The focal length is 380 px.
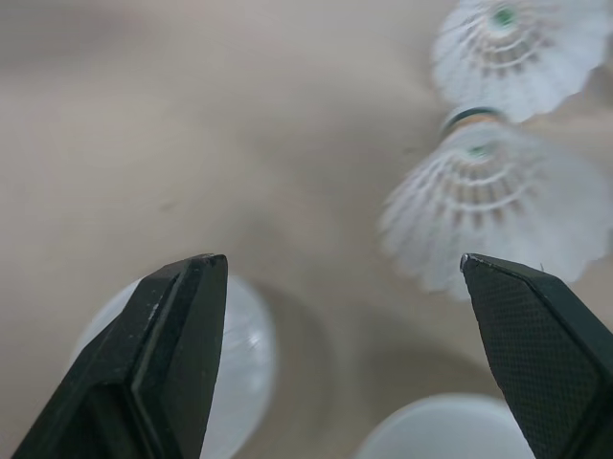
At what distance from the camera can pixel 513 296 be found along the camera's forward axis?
0.254 ft

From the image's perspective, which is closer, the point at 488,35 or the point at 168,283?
the point at 168,283

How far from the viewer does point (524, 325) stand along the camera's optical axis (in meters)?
0.074

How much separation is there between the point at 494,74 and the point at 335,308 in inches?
6.17

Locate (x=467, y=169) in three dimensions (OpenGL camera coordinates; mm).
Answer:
(71, 27, -167)

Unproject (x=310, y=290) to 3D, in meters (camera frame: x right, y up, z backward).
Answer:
(0.001, -0.023, -0.146)

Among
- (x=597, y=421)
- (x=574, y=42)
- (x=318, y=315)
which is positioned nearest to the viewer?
(x=597, y=421)

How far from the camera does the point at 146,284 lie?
0.235 feet

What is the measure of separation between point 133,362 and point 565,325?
7.1 centimetres

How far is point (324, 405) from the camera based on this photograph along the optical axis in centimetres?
12.0

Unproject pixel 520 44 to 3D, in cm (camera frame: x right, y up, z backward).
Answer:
(11.7, 10.3, -20.5)

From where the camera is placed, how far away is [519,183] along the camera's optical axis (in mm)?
162

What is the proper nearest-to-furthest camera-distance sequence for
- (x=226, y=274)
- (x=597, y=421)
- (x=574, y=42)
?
1. (x=597, y=421)
2. (x=226, y=274)
3. (x=574, y=42)

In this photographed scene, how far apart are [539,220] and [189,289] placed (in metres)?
0.145

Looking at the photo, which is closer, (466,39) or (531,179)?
(531,179)

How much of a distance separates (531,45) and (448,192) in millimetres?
108

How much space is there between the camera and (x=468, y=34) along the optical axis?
0.218m

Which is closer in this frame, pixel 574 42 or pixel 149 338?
pixel 149 338

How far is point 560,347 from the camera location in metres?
0.064

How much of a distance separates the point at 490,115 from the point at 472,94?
0.055ft

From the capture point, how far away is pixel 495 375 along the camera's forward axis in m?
0.085

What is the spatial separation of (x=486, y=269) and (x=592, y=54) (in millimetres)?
161

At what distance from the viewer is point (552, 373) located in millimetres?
66
